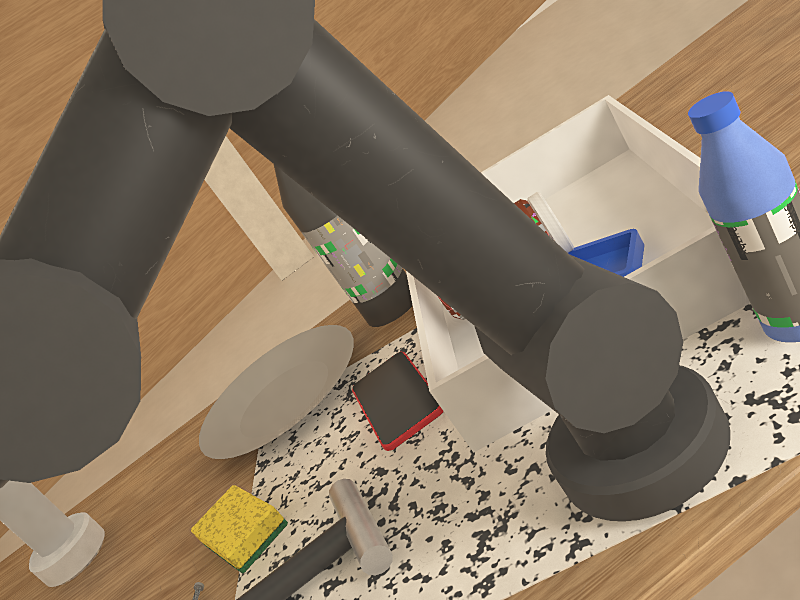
Estimate depth: the plate seen at (x=276, y=391). In inches, please. A rough figure will do. Leave out the unit.
40

Depth estimate for the sponge seen at (x=239, y=528), please. In inches, please. A rough figure will do. Leave out the unit.
30

What depth would a depth sensor at the camera report for the hammer seen at (x=330, y=547)? In inches, please. A rough figure will do. Leave out the unit.
27

So how far is the bottle seen at (x=752, y=211) from the plate seen at (x=276, y=391)? In inches, please. A rough figure will do. Leave out the unit.
25

Depth-wise, which is further back, the surface at (x=360, y=278) or the surface at (x=161, y=256)?
surface at (x=360, y=278)

which of the bottle seen at (x=752, y=211) and the surface at (x=514, y=133) does the camera see from farther away
surface at (x=514, y=133)

Give me the range from the camera to the surface at (x=614, y=282). In inches, please. A rough figure will do. Leave out the unit.
19

